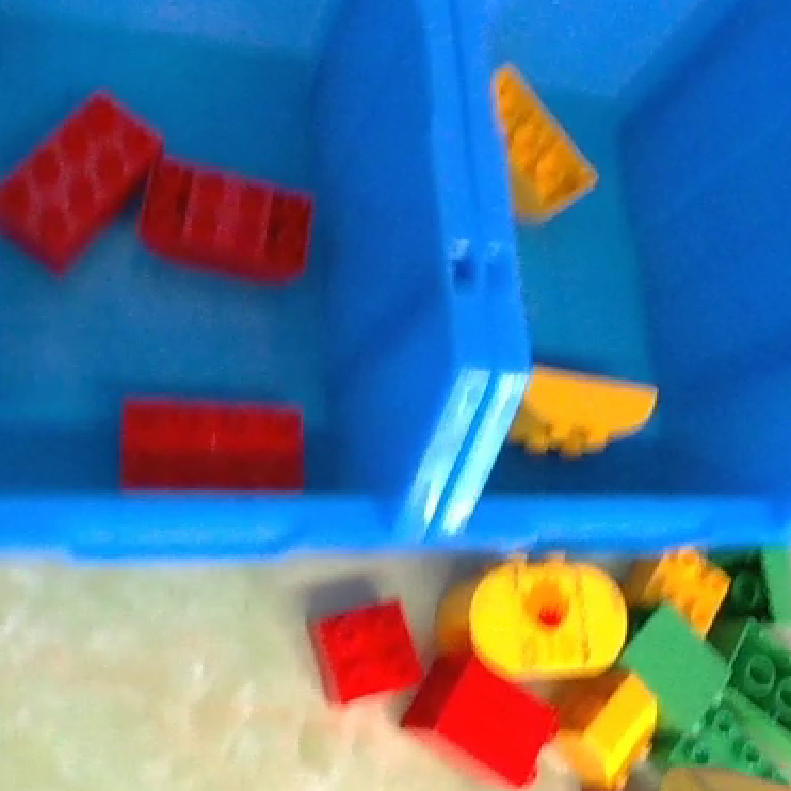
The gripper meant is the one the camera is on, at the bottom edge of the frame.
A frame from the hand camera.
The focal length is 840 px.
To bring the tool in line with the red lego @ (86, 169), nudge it left.
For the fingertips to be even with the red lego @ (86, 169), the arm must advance 25 cm.
